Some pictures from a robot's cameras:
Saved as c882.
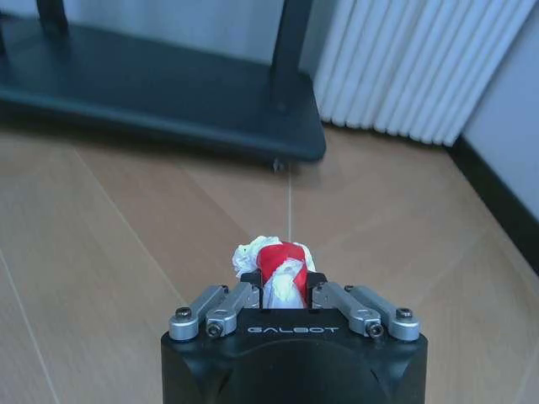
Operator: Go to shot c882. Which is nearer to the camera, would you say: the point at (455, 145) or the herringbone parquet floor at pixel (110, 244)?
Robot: The herringbone parquet floor at pixel (110, 244)
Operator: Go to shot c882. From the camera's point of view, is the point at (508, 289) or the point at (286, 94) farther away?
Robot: The point at (286, 94)
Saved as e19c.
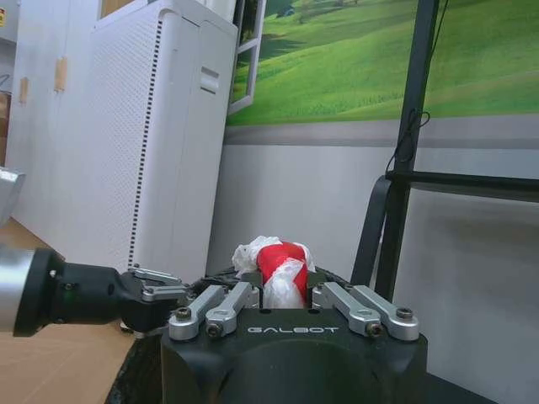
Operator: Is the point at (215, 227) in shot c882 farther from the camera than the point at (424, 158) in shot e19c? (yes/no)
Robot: No
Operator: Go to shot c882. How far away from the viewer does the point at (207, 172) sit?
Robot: ~23 inches
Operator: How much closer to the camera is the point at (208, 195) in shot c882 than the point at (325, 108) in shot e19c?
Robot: 25 inches
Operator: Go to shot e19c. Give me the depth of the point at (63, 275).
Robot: ~10 inches
